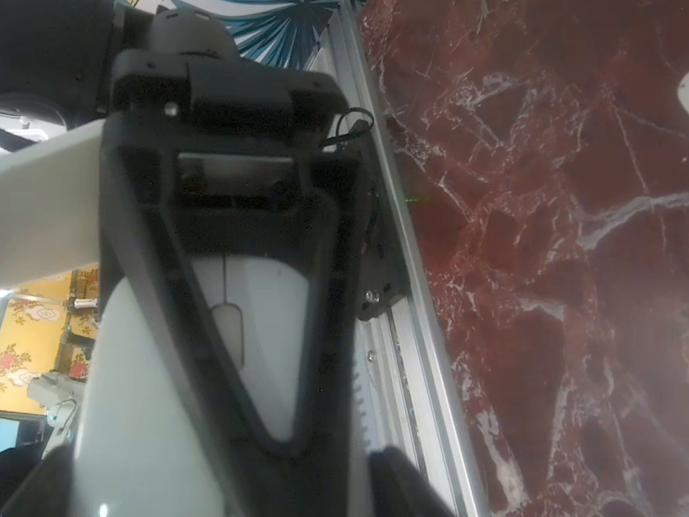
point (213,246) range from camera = 10.3 cm
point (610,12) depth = 31.0 cm
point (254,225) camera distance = 10.8 cm
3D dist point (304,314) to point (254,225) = 2.3 cm
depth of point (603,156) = 30.6 cm
